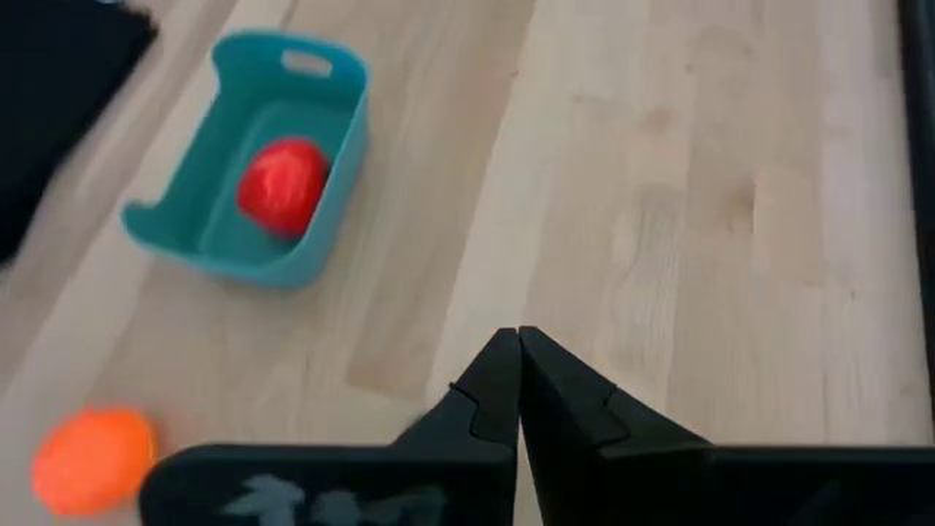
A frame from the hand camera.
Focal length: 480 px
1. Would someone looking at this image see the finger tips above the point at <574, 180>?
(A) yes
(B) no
B
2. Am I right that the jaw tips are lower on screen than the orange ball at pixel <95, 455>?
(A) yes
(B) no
B
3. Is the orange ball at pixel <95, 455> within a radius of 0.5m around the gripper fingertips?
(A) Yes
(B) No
A
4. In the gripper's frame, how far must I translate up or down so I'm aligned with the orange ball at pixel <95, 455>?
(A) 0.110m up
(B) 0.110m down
B
